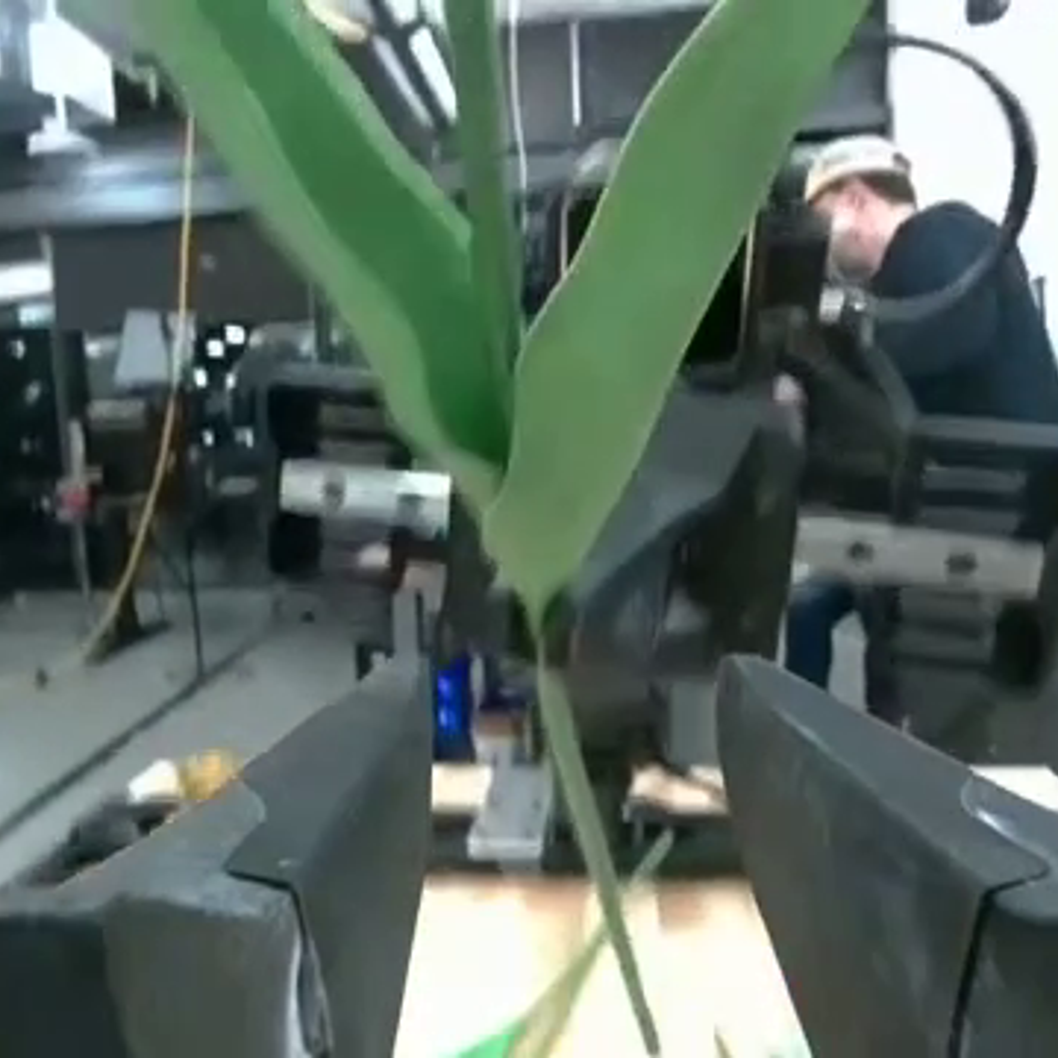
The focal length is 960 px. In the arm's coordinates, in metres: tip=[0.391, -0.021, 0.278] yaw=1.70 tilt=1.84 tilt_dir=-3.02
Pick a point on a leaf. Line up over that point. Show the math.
Leaf: at (750, 72)
Where the gripper would land: (576, 704)
Offset right in the image ≈ 0.017 m
Offset up in the image ≈ -0.018 m, after correcting for the viewing angle (in raw pixels, the point is above the landing spot)
Image right, in the arm's axes = (cos(yaw), sin(yaw)) = (cos(1.70), sin(1.70)) = (-0.129, 0.992)
Image up, in the arm's axes = (-sin(yaw), cos(yaw)) = (-0.992, -0.129)
Move = offset right × image right + offset up × image up = 0.017 × (-0.129, 0.992) + (-0.018) × (-0.992, -0.129) = (0.016, 0.019) m
Target = tip + move = (0.391, -0.021) + (0.016, 0.019) = (0.407, -0.002) m
Distance to move = √(0.016² + 0.019²) = 0.025 m
Lined up before moving (within 0.02 m)? 0.025 ≥ 0.02, so no
